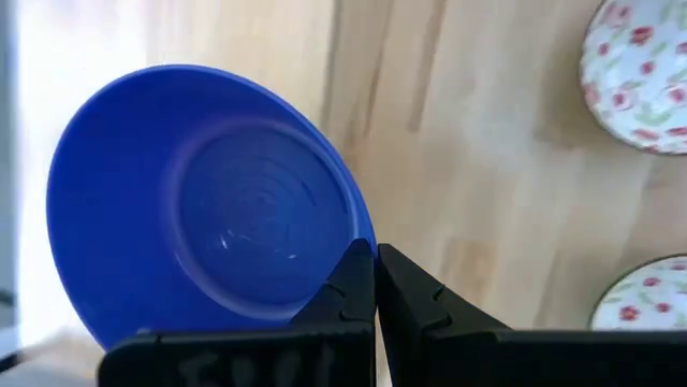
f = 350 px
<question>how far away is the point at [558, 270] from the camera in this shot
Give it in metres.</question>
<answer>Around 0.289m</answer>
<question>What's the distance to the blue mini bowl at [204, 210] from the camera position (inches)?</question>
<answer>Around 5.9in</answer>
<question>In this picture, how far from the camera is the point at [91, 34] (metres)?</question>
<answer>Around 0.191m</answer>
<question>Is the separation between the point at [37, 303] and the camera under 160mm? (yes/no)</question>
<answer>No</answer>
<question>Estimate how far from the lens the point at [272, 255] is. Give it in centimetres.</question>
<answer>Around 14.9cm</answer>
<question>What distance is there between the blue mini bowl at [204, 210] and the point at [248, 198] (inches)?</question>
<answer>Around 0.8in</answer>
